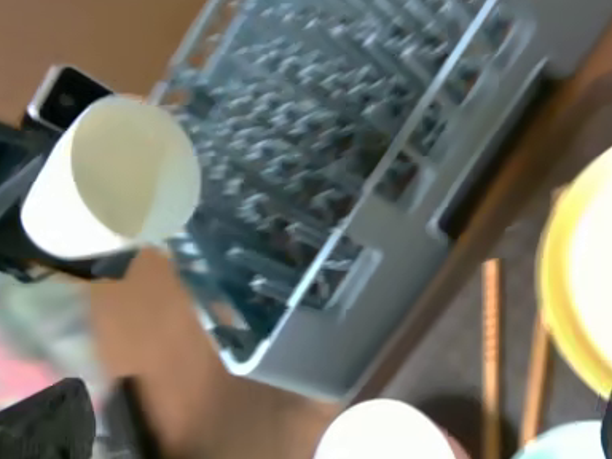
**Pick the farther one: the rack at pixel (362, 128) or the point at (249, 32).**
The point at (249, 32)

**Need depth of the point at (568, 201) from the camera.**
0.325 meters

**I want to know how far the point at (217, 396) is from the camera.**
0.548 meters

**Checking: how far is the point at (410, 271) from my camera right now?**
0.391 meters

